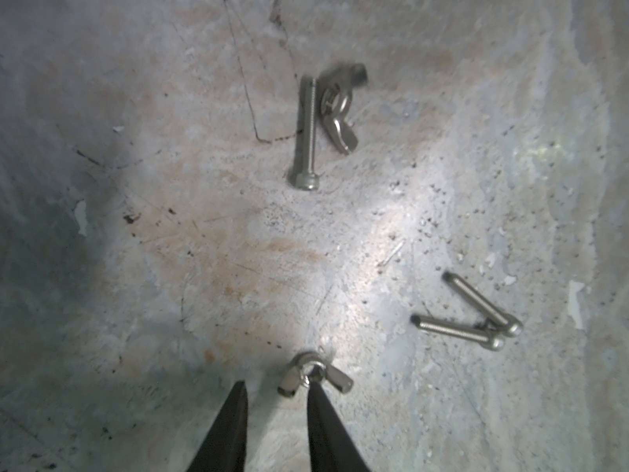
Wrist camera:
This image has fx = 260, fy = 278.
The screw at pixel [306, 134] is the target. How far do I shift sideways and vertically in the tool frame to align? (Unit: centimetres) right: 1.0 cm; up: 7.6 cm
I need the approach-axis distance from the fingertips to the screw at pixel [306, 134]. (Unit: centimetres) around 3.9 cm
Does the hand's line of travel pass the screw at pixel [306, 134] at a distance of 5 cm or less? no
